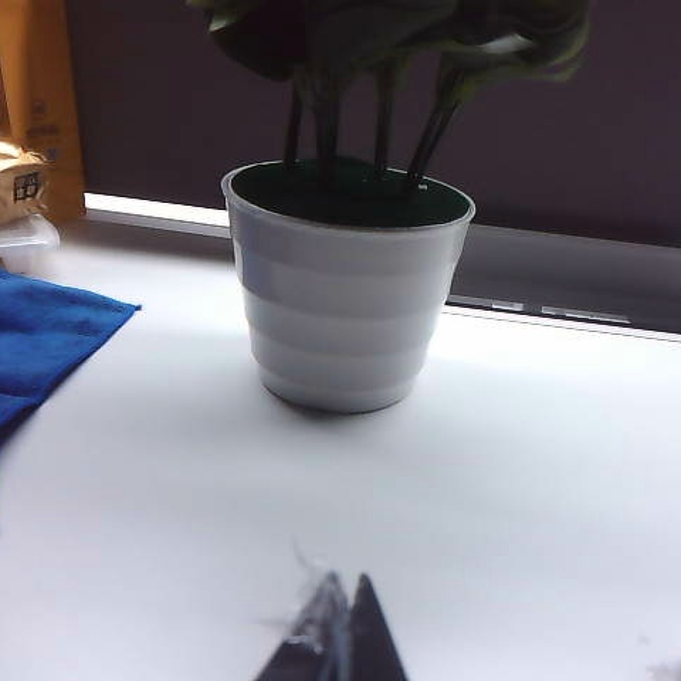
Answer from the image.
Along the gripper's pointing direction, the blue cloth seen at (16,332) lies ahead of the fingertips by 13.1 inches.
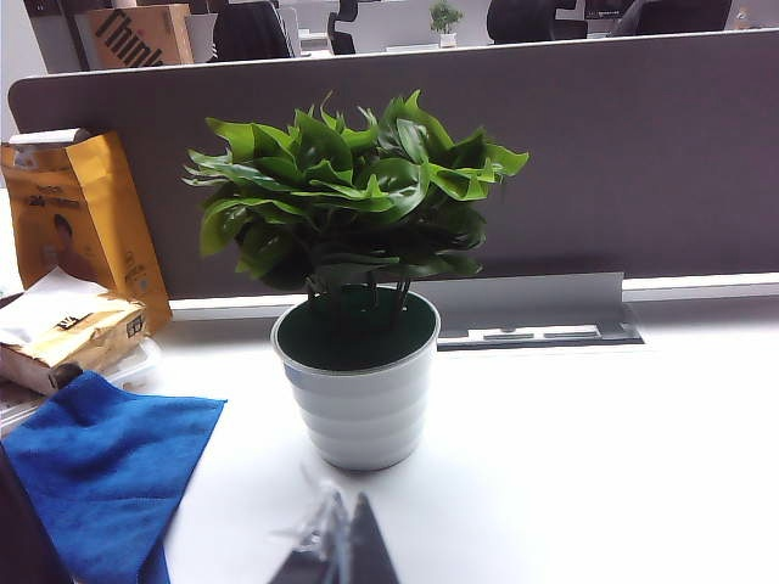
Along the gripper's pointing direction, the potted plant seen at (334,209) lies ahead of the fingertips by 11.7 inches.
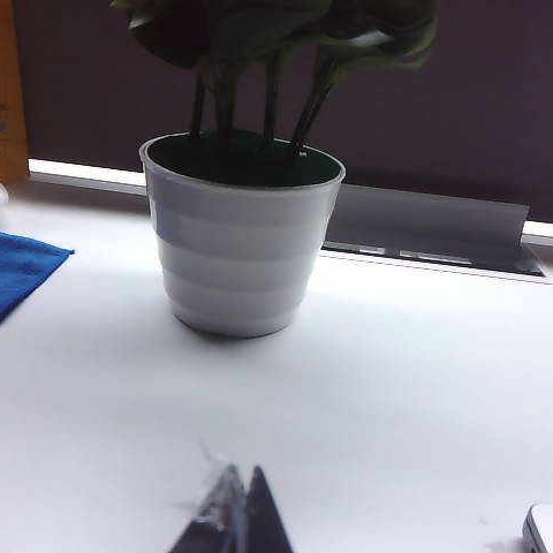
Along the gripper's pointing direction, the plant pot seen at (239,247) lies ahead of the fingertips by 10.5 inches.
